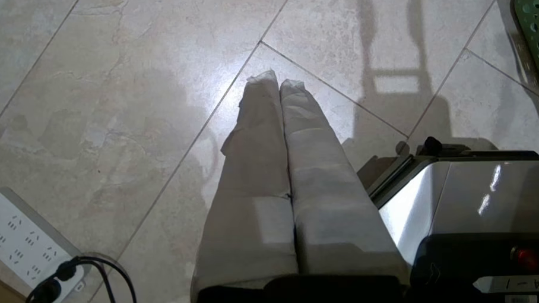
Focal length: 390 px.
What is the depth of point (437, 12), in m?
0.731
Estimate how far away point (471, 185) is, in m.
0.465
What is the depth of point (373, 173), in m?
0.712
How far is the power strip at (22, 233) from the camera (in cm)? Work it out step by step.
Actual span ~ 9.9 cm
Opposite edges: (0, 259), (39, 215)
Apparent span = sqrt((39 - 0)**2 + (259 - 215)**2) = 59 px
Depth = focal length * actual span / apparent span = 390 * 9.9 / 59 = 65.4 cm
